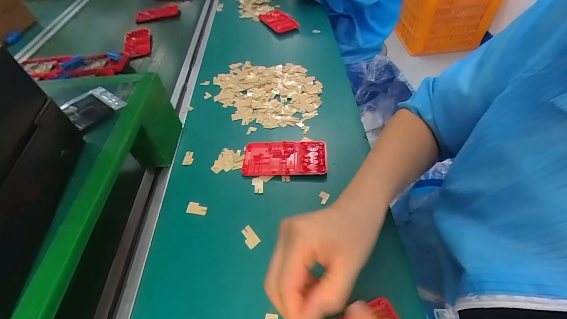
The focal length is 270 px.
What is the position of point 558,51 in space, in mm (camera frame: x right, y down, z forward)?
(187, -74, 185)

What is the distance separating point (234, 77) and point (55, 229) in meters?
0.399

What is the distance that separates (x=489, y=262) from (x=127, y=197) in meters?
0.461

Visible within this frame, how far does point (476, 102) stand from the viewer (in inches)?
10.17

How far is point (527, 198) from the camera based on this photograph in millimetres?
206

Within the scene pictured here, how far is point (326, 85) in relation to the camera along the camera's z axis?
39.12 inches

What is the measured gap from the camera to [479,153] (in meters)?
0.248

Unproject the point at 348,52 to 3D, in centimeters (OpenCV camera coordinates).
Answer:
(21.7, -35.8, 90.7)

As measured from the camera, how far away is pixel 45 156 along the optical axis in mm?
252

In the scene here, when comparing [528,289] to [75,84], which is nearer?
[528,289]

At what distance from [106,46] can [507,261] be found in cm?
139.8

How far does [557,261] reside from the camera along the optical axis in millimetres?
179

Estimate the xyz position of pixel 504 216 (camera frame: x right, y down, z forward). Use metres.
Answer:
(0.179, 0.046, 0.219)

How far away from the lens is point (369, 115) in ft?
2.585

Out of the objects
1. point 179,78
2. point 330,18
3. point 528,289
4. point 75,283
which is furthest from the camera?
point 330,18

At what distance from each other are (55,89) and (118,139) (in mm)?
193

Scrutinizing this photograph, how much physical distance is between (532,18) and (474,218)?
170 mm

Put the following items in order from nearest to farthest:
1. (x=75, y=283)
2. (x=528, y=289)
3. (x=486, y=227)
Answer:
(x=528, y=289) < (x=486, y=227) < (x=75, y=283)

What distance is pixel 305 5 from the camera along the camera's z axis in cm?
75.8

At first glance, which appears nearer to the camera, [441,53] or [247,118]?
[247,118]

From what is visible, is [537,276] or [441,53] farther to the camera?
[441,53]

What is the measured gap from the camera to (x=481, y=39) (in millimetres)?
1550

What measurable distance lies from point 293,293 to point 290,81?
0.411 metres
